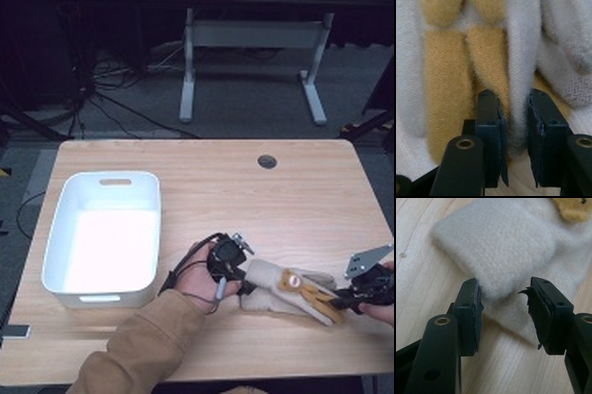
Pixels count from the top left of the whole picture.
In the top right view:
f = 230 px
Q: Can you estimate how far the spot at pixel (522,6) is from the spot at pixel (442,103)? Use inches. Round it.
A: Approximately 2 in.
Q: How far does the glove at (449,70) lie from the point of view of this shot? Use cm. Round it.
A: 8 cm or so.
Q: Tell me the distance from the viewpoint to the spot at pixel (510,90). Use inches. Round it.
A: It's about 3 in away.
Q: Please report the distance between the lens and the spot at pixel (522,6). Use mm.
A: I'd estimate 81 mm.
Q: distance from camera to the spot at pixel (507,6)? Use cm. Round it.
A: It's about 8 cm away.
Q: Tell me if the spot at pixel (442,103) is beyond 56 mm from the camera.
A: yes
